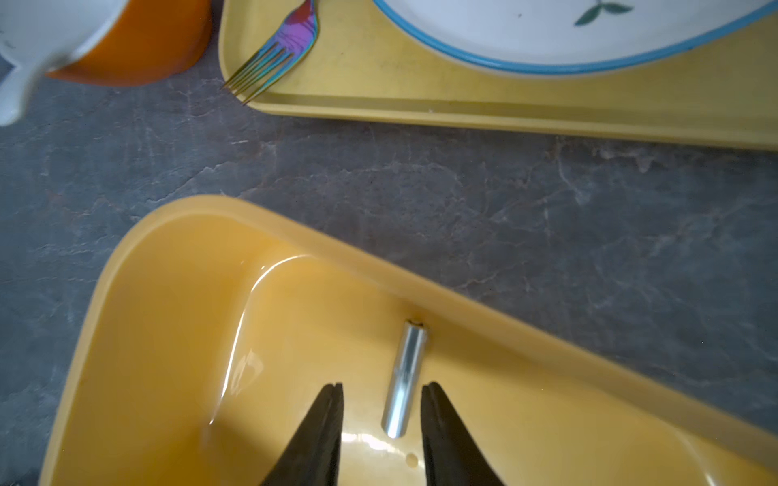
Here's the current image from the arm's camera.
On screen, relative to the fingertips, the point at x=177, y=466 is lower.
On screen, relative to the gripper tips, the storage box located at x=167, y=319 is higher.
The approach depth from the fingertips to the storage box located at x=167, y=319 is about 26 mm.
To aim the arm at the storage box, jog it 91 mm to the left and 9 mm up.
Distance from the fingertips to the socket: 27 mm.
